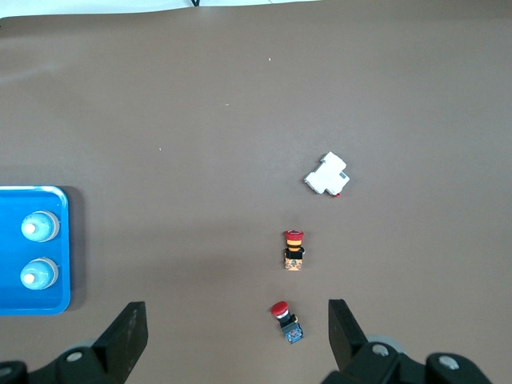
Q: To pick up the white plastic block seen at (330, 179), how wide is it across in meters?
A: 0.078 meters
